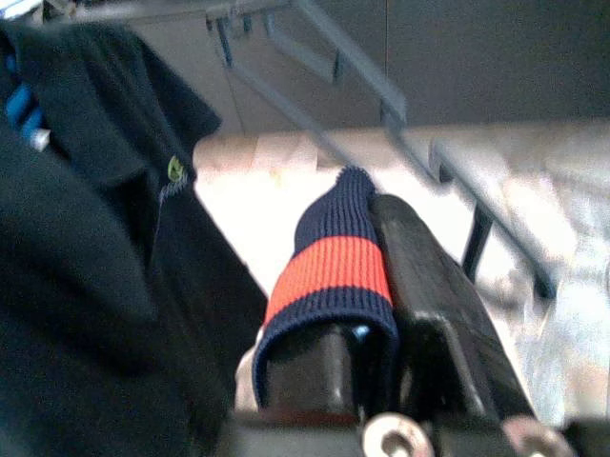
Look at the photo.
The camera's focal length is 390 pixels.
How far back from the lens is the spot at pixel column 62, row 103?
28.3 cm
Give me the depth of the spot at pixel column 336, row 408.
6.3 cm
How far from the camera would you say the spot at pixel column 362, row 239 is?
6.7 cm
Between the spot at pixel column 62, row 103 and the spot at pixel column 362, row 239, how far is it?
30.3 cm
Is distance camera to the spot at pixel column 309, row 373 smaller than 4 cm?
No
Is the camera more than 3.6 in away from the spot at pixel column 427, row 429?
No
